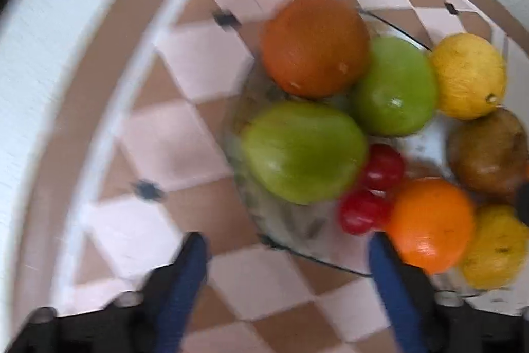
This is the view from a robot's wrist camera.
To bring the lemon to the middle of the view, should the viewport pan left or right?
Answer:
right
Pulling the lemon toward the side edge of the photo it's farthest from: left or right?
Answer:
left
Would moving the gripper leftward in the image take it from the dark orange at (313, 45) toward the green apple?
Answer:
no
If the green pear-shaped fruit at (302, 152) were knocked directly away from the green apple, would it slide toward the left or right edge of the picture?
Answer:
left
